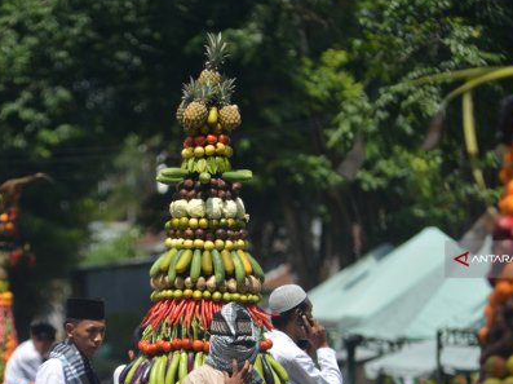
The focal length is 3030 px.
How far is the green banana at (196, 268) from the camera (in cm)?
1870.3
